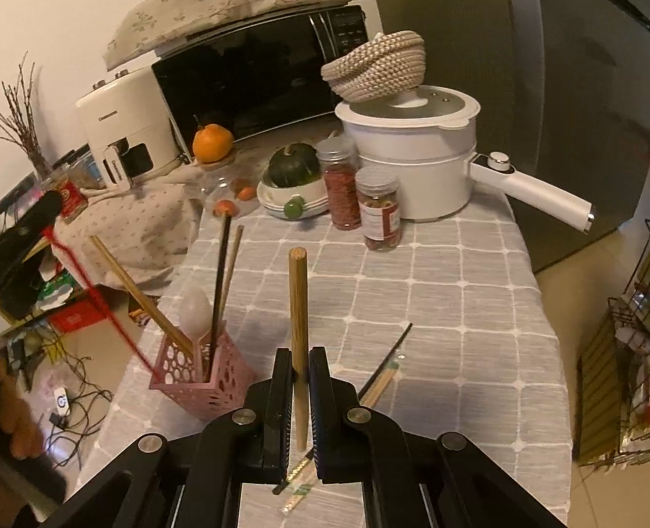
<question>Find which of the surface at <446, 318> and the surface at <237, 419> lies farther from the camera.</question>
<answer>Probably the surface at <446, 318>.</answer>
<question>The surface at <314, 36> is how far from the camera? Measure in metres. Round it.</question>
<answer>Close to 0.49 metres.</answer>
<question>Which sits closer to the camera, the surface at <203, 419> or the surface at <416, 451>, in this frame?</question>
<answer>The surface at <416, 451> is nearer the lens.</answer>
